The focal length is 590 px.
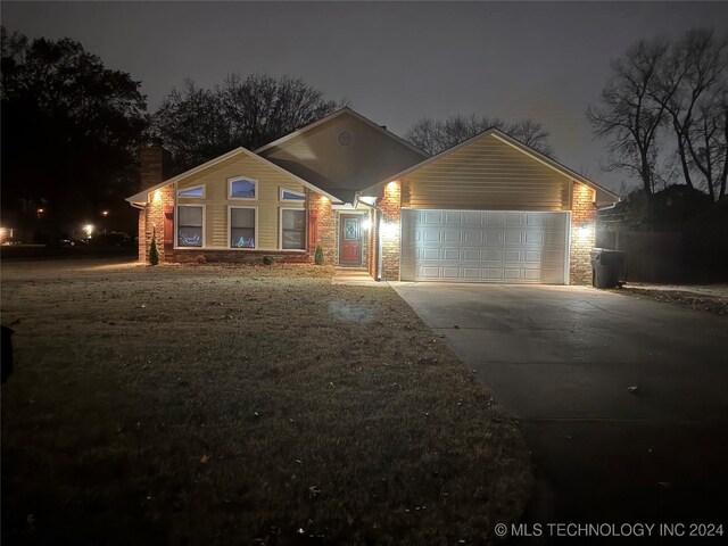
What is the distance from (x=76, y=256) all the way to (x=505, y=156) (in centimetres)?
2651

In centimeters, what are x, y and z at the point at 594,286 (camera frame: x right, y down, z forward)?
(673, 38, 1731)

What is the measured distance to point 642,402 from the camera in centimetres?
596

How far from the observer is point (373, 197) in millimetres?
17641

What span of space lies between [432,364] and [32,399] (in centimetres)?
426

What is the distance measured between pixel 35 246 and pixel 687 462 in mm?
53395

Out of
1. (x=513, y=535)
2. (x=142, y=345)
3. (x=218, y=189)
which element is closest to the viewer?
(x=513, y=535)

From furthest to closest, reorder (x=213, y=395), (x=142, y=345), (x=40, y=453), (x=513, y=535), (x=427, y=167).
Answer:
(x=427, y=167) > (x=142, y=345) > (x=213, y=395) > (x=40, y=453) > (x=513, y=535)

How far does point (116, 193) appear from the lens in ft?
160

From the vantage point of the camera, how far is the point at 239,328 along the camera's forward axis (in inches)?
363

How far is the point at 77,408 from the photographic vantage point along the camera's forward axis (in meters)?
5.09

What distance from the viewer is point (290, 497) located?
3711 millimetres

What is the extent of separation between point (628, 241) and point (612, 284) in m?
4.81

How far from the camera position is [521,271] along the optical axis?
17.7 metres

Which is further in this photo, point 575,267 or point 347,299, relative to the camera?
point 575,267

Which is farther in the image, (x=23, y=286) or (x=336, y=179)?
(x=336, y=179)

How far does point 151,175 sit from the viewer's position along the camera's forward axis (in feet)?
81.0

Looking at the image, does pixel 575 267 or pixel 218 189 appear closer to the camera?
pixel 575 267

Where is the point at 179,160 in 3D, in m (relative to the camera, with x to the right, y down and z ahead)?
(-14.00, -8.49, 44.88)

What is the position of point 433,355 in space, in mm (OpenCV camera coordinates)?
(908, 1071, 7691)

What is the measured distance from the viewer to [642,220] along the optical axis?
32531mm

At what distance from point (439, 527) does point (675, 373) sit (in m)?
4.95

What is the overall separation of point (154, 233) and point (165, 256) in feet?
3.22
